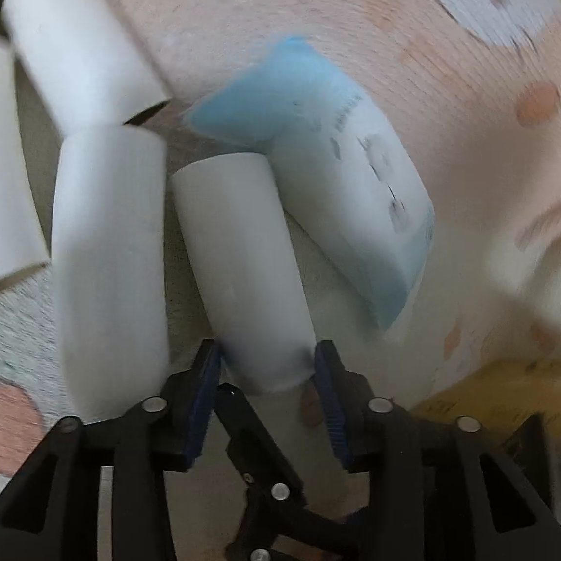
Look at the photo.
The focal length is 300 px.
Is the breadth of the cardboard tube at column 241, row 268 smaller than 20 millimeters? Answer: Nope.
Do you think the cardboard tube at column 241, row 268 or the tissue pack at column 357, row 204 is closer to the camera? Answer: The cardboard tube.
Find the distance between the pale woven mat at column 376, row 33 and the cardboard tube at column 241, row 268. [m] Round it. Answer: 0.17 meters.
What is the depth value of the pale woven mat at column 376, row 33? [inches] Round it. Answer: 5 inches.
